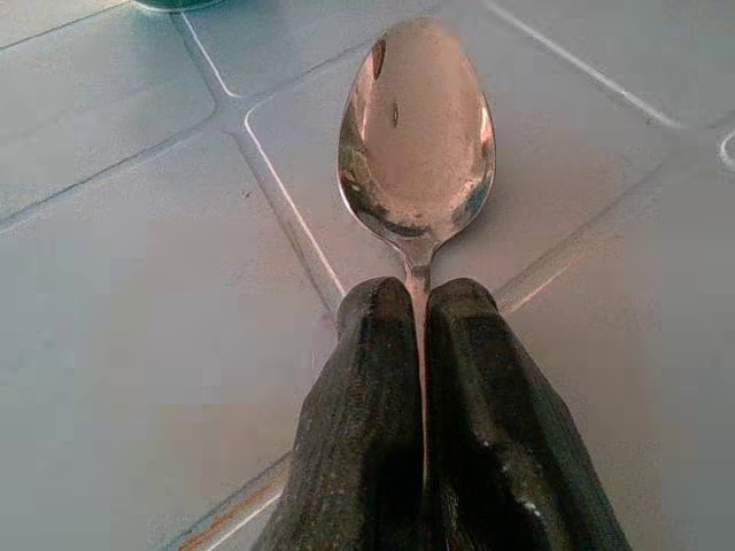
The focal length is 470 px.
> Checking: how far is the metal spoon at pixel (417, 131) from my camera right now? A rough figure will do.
Somewhere near 12 cm.
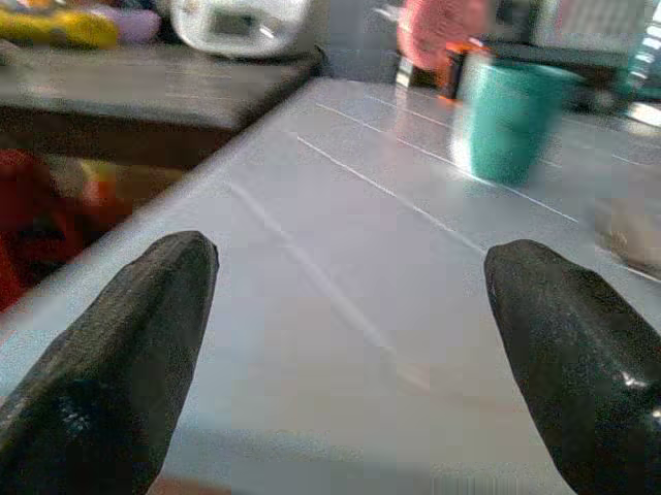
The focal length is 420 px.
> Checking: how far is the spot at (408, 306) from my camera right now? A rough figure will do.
Somewhere near 21 cm.
